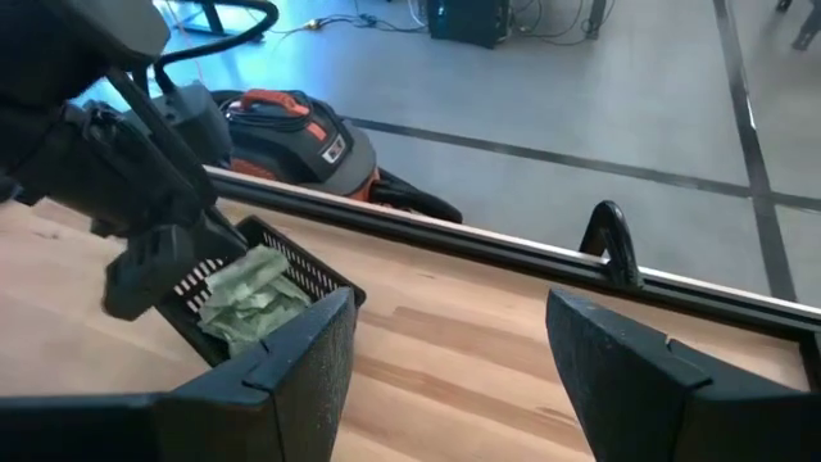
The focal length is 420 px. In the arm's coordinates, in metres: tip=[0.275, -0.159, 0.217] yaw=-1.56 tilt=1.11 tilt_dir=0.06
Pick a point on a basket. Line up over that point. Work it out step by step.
Basket: at (262, 302)
Where the gripper would land: below the image
Error right in the image ~ -0.167 m
Error up in the image ~ 0.139 m
Image right, in the arm's axes = (cos(yaw), sin(yaw)) = (cos(-1.56), sin(-1.56)) = (0.011, -1.000)
Image up, in the arm's axes = (-sin(yaw), cos(yaw)) = (1.000, 0.011)
Move = error right * image right + error up * image up = -0.167 * (0.011, -1.000) + 0.139 * (1.000, 0.011) = (0.137, 0.169) m
Goal = tip + move = (0.275, -0.159) + (0.137, 0.169) = (0.412, 0.010) m
Length of the move = sqrt(0.137**2 + 0.169**2) = 0.218 m
Lined up before the move (within 0.02 m)? 0.218 >= 0.02, so no
